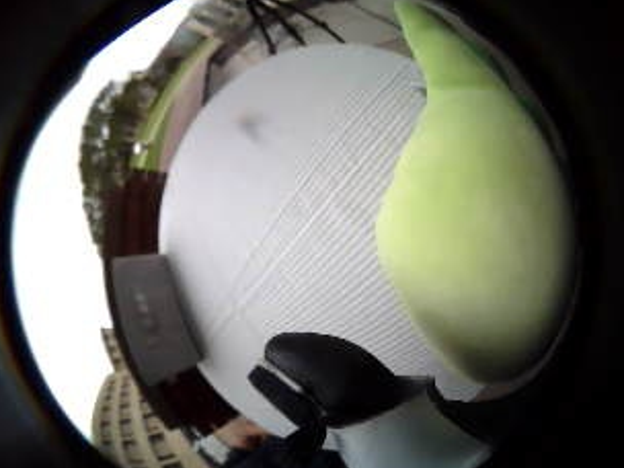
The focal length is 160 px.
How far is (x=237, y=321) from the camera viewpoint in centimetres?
18.1

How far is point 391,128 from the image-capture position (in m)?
0.100

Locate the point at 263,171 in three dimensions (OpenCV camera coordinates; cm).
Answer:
(-5.0, -6.8, 15.9)

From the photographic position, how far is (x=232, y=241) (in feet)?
0.596

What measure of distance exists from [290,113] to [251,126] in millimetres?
64

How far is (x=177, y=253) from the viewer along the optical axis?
0.923ft

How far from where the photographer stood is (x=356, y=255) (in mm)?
116

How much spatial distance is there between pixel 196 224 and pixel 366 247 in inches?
10.77

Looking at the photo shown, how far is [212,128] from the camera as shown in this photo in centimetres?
22.5

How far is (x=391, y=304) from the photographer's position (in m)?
0.103

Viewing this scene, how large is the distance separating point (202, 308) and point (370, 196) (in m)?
0.315

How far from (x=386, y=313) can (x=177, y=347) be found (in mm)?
421

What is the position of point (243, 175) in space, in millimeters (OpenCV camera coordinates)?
(-82, -73, 175)

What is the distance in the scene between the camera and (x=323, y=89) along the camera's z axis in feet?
0.409

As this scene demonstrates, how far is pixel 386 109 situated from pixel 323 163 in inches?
2.72

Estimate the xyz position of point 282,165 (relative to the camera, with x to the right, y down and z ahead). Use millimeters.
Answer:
(-27, -68, 147)

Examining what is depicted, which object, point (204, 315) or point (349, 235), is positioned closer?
point (349, 235)

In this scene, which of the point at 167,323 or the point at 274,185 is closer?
the point at 274,185

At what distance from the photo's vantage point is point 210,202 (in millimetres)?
210

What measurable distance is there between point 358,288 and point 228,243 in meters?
0.160

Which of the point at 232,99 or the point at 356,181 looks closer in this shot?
the point at 356,181
